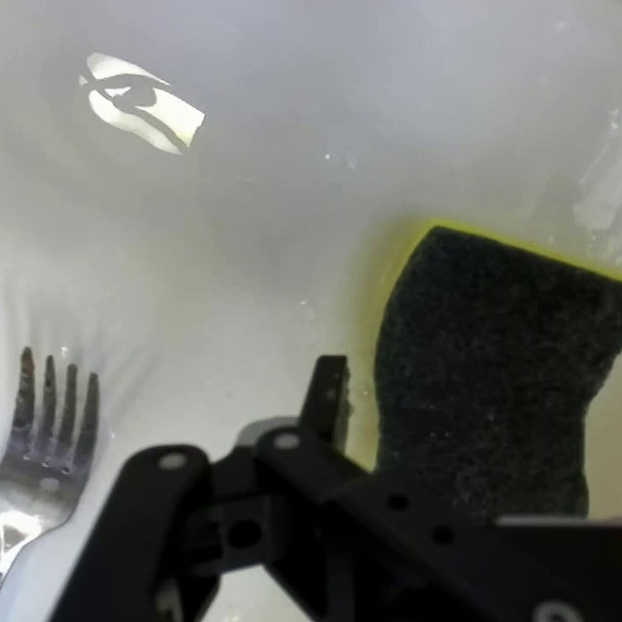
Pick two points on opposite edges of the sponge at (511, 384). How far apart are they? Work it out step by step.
True size ≈ 7.3 cm
Edges: (377, 340), (586, 410)
Size in pixels = sqrt((586 - 377)^2 + (410 - 340)^2) = 220 px
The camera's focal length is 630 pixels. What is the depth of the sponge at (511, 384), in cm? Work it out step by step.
Depth = focal length * true size / size in pixels = 630 * 7.3 / 220 = 20.9 cm
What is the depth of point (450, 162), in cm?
19.2
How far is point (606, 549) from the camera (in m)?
0.091
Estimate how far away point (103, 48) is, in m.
0.179
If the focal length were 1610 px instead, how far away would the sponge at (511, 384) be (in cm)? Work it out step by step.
Depth = focal length * true size / size in pixels = 1610 * 7.3 / 220 = 53.4 cm
